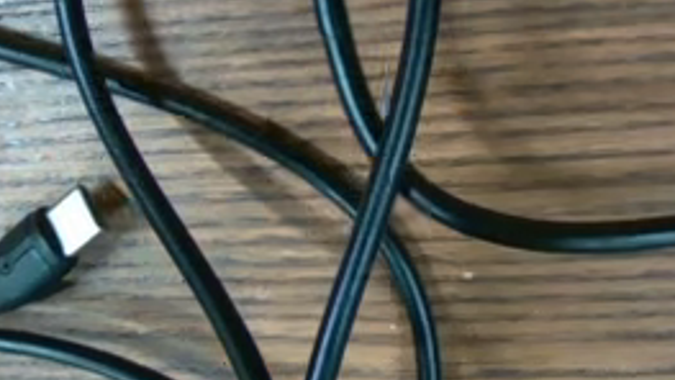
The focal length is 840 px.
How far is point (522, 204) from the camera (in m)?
0.109
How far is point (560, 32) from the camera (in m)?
0.103
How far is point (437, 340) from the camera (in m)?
0.115
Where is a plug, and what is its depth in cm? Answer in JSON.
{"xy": [32, 260], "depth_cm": 11.8}
